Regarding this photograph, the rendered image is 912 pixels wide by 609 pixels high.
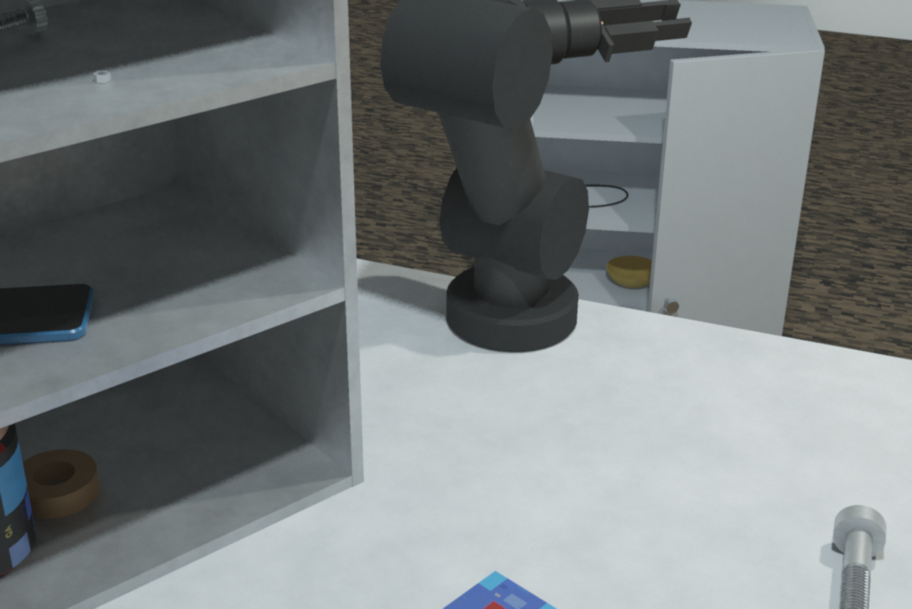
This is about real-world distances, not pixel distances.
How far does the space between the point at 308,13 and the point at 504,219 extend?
1.161ft

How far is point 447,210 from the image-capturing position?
1.206 metres

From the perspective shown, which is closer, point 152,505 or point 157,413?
point 152,505

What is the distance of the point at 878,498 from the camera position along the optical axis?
103.2cm

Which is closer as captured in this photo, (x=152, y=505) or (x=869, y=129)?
(x=152, y=505)

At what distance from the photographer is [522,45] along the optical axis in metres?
1.033

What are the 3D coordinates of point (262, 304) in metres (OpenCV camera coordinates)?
(-0.140, 0.000, 0.926)

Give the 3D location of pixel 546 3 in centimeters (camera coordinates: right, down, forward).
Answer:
(9.8, -32.6, 138.7)

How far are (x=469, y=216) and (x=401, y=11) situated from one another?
0.222 meters

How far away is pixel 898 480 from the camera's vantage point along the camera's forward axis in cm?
105.3

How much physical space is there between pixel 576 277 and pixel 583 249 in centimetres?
13.0

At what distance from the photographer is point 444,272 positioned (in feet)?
10.968

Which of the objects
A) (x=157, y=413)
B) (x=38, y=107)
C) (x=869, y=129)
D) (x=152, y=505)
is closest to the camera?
(x=38, y=107)

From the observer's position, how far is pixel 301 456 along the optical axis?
3.467 ft

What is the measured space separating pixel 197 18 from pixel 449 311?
0.415m

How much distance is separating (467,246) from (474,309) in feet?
0.204

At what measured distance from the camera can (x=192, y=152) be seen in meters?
1.079

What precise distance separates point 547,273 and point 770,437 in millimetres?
251

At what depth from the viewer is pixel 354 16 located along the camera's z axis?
5.361m

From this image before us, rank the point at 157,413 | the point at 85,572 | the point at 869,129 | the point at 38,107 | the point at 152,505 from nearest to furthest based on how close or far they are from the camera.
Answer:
1. the point at 38,107
2. the point at 85,572
3. the point at 152,505
4. the point at 157,413
5. the point at 869,129

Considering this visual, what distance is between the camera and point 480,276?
123.4cm

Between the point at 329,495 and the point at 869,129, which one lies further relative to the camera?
the point at 869,129

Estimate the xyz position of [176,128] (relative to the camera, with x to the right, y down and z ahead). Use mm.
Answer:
(-238, -149, 1089)
